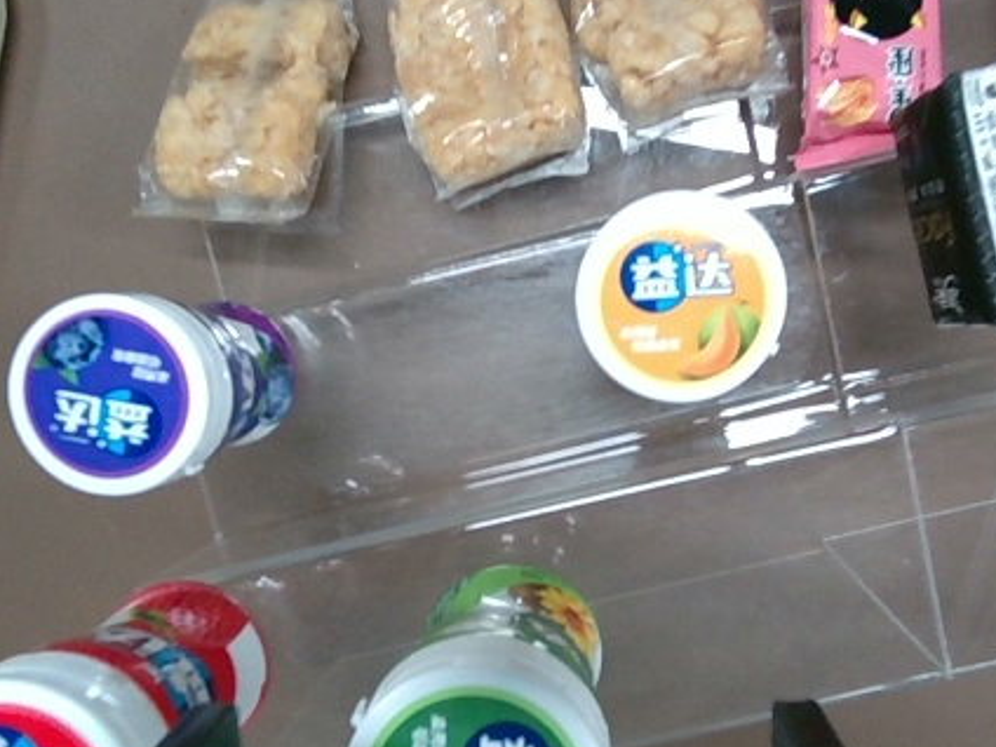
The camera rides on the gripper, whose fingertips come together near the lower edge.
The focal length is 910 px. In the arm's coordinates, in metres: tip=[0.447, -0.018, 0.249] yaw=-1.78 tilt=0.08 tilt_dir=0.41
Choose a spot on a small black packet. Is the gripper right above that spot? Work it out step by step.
Small black packet: at (971, 142)
Where the gripper would land: (532, 651)
Gap right in the image ≈ 0.119 m
Gap up in the image ≈ 0.117 m
Image right, in the arm's axes = (cos(yaw), sin(yaw)) = (cos(-1.78), sin(-1.78)) = (-0.208, -0.978)
Image up, in the arm's axes = (-sin(yaw), cos(yaw)) = (0.978, -0.208)
Move = gap right × image right + gap up × image up = 0.119 × (-0.208, -0.978) + 0.117 × (0.978, -0.208) = (0.090, -0.141) m
New position = tip + move = (0.447, -0.018) + (0.090, -0.141) = (0.537, -0.159) m
Distance to move = √(0.090² + (-0.141)²) = 0.167 m
Lined up (within 0.02 m)? 0.167 ≥ 0.02, so no
